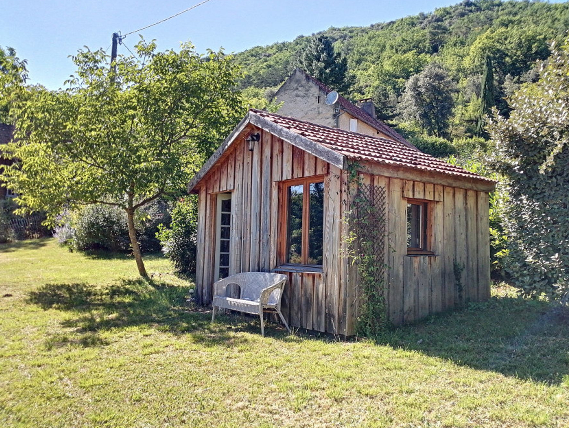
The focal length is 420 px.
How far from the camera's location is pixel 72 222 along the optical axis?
1673 centimetres

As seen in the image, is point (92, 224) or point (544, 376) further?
point (92, 224)

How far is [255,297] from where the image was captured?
727 centimetres

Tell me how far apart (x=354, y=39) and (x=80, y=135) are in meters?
77.3

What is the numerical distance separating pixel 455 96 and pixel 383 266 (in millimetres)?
48432

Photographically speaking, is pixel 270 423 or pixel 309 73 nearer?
pixel 270 423

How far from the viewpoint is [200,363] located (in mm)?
5200

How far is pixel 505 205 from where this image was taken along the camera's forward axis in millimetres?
6928

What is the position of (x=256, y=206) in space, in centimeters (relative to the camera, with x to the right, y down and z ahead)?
(-53, -15, 792)

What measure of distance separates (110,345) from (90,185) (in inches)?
213

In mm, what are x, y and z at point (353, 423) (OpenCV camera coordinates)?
(577, 1757, 3553)

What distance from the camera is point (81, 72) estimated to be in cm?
1065

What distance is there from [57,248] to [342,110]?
14.6 meters

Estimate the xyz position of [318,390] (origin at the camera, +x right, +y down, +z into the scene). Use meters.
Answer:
(0.34, 1.78, 4.27)

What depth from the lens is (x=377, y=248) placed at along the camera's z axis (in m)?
6.51

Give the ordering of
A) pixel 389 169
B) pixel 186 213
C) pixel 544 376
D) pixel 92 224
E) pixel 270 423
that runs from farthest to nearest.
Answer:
pixel 92 224 → pixel 186 213 → pixel 389 169 → pixel 544 376 → pixel 270 423

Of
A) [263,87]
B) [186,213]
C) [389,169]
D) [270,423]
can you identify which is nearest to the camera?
[270,423]

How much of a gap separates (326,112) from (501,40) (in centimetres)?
4498

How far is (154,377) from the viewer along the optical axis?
15.5ft

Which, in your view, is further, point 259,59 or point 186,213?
point 259,59

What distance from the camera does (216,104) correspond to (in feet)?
37.8

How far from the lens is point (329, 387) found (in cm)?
433

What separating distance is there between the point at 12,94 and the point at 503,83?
50.6 metres
